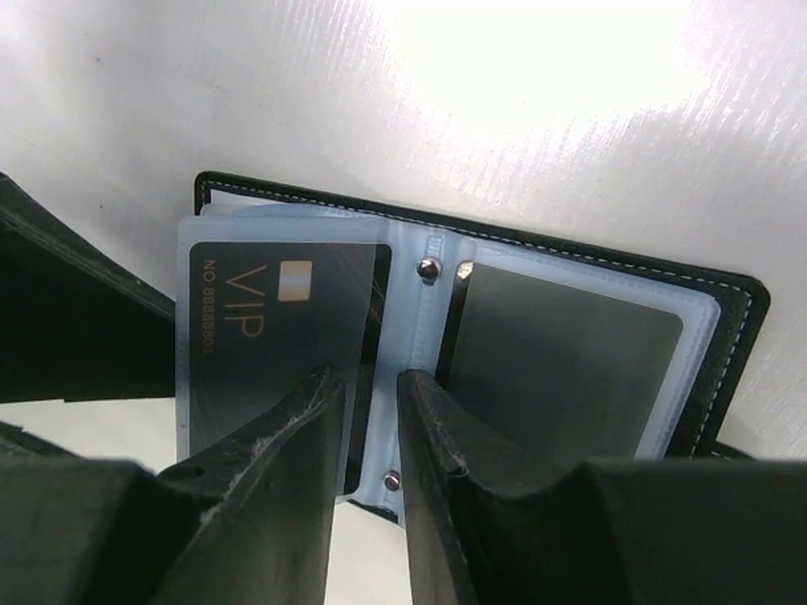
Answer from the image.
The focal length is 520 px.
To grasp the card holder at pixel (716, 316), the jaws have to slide right.
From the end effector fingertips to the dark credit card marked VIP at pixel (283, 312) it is three centimetres.
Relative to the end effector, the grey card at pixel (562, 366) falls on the right.
